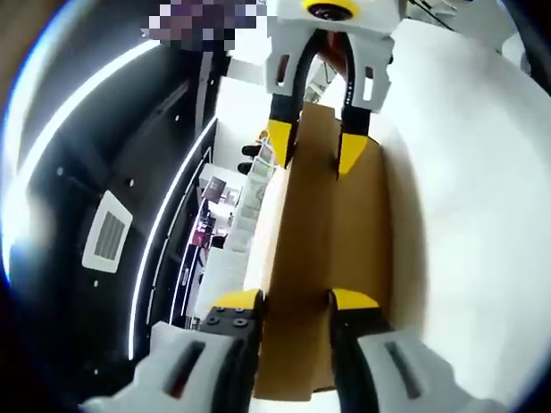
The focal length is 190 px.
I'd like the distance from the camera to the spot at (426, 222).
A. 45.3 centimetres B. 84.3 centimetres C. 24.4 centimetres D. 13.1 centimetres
D

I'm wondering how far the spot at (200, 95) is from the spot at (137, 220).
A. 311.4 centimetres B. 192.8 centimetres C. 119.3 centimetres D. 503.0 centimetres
A

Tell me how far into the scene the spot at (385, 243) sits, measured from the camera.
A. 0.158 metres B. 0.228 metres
A

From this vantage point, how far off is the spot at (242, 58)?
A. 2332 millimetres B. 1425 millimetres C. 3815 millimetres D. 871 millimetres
C

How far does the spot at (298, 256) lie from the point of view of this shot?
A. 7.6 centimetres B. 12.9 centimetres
B

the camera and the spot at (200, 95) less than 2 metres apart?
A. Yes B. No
B

